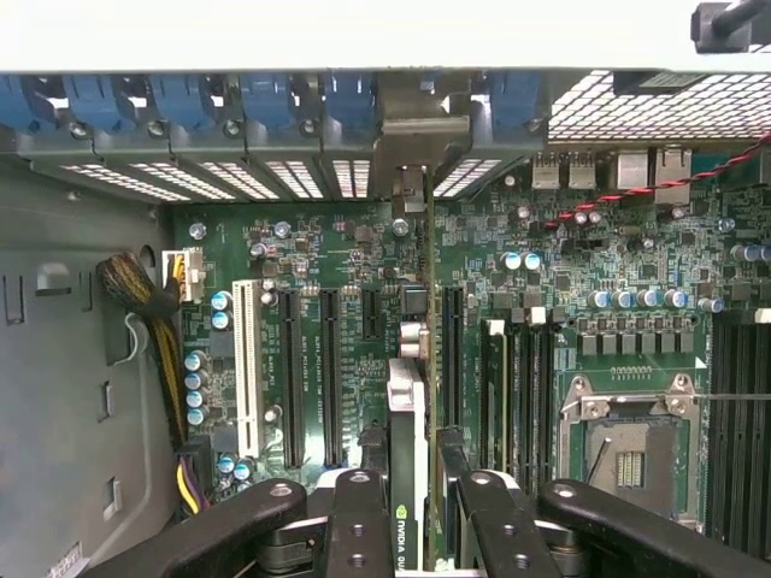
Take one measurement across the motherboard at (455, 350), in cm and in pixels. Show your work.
Physical size ≈ 27.4 cm
Edges: (187, 354), (715, 348)
Size in pixels = √((715 − 187)² + (354 − 348)²) = 528 px
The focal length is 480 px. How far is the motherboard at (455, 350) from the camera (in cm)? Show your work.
Depth = focal length × physical size / size in pixels = 480 × 27.4 / 528 = 24.9 cm
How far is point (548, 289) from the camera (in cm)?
24.4
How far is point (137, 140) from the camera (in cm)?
12.6
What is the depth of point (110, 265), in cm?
17.0
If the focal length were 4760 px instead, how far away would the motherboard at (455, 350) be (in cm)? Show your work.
Depth = focal length × physical size / size in pixels = 4760 × 27.4 / 528 = 247.0 cm
